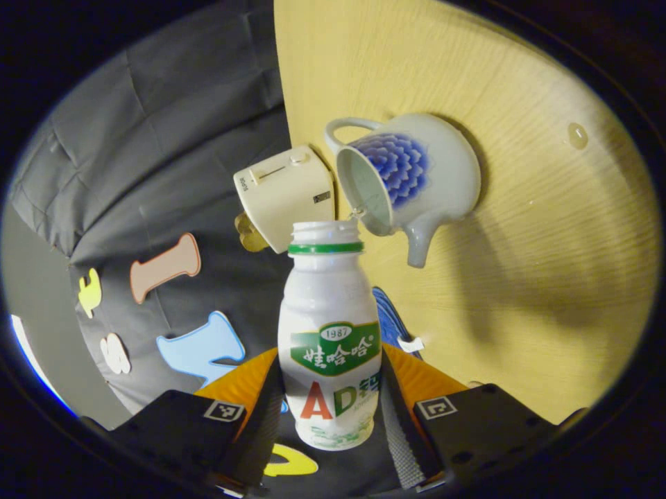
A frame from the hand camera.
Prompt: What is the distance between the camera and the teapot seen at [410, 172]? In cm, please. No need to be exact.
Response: Looks like 9 cm.

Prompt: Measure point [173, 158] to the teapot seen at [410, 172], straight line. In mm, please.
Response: ~743 mm

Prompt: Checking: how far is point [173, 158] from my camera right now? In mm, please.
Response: 512 mm, roughly.

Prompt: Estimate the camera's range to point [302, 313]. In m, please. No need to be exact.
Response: That's 0.10 m.

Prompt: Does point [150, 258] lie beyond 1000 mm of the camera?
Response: Nope.

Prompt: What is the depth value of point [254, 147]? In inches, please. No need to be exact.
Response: Its depth is about 23 in.

